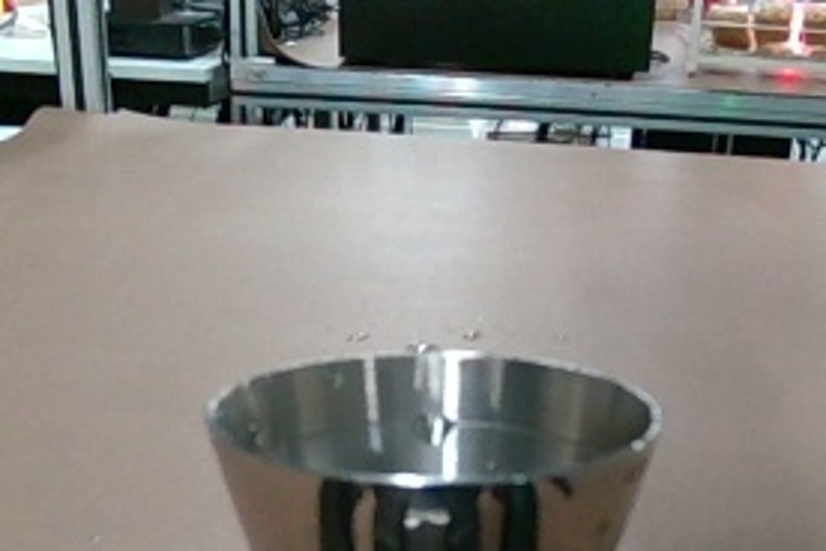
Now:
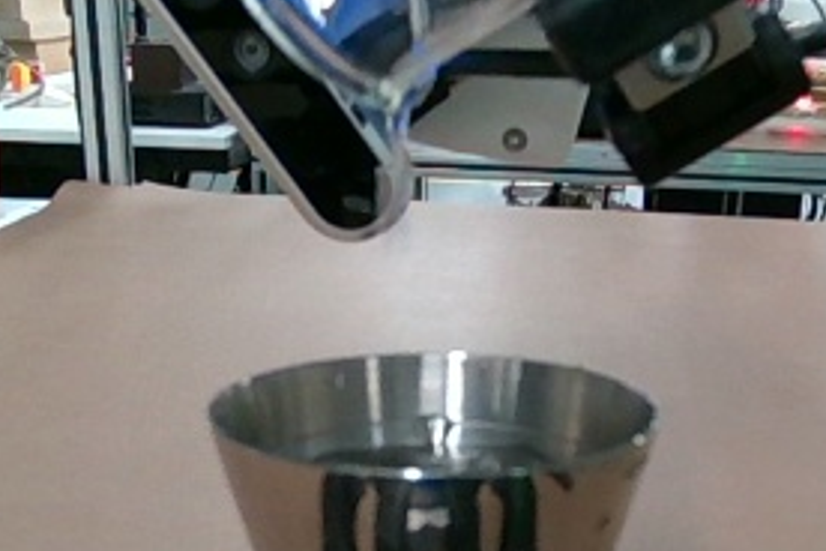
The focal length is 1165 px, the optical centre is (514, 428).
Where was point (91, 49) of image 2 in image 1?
out of view
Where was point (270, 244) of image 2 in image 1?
[252, 174]
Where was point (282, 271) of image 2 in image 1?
[265, 200]
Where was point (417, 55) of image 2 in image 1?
moved
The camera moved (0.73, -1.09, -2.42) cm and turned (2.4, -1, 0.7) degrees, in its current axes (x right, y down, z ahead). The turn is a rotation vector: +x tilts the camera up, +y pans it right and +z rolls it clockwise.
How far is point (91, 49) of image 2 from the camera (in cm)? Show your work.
In image 1: out of view, so can't triangulate
Depth ≈ 116.9 cm
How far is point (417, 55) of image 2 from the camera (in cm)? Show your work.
In image 1: it moved, so can't triangulate
Depth ≈ 19.9 cm
